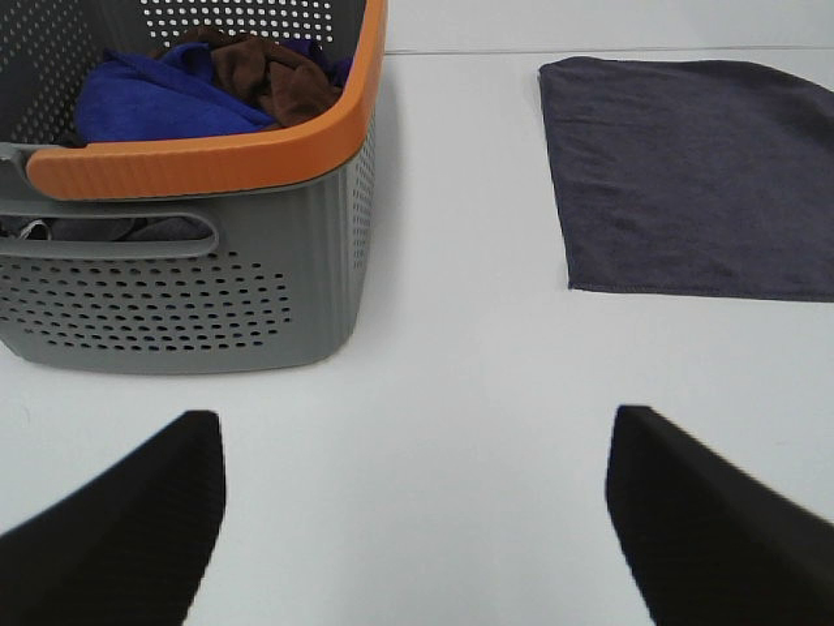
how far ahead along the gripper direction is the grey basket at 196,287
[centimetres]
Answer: 22.5 centimetres
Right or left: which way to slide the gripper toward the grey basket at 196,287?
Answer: left
